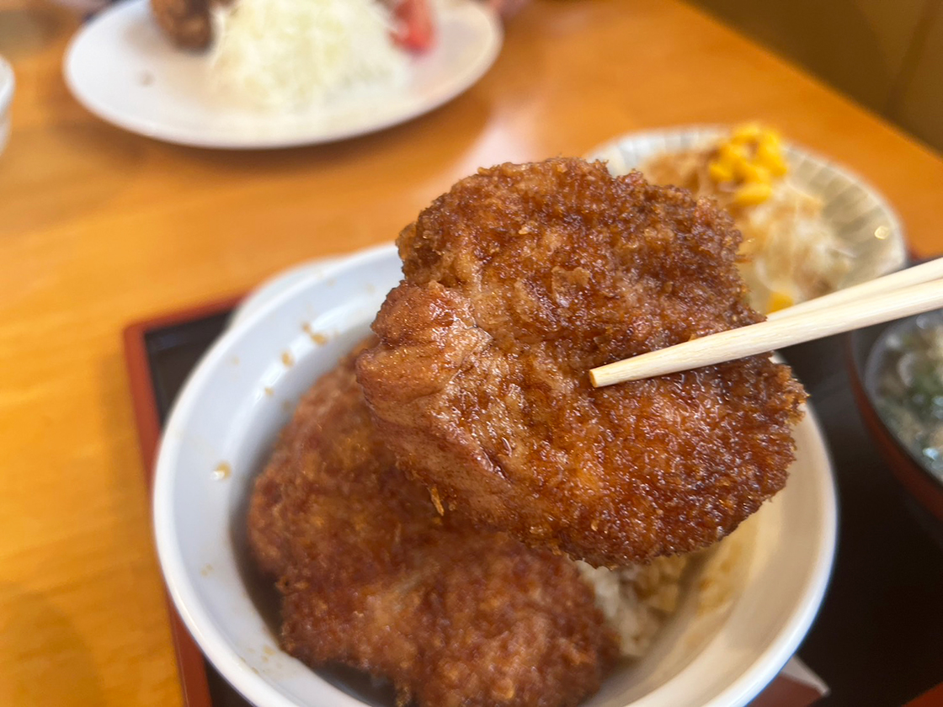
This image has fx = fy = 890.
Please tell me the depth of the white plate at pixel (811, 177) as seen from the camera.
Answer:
It's 38.6 cm away.
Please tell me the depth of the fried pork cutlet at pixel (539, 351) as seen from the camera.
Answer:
It's 21.5 cm away.
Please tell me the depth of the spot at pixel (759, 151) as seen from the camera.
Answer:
It's 37.0 cm away.
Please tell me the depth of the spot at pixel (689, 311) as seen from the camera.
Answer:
It's 22.3 cm away.
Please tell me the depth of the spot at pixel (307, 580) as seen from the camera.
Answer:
It's 24.2 cm away.
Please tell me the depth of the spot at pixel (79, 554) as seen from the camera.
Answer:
It's 27.3 cm away.
